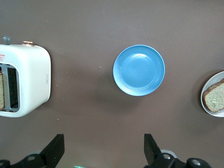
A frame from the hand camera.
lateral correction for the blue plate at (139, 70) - Right.
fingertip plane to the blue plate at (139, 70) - 38.5 cm.
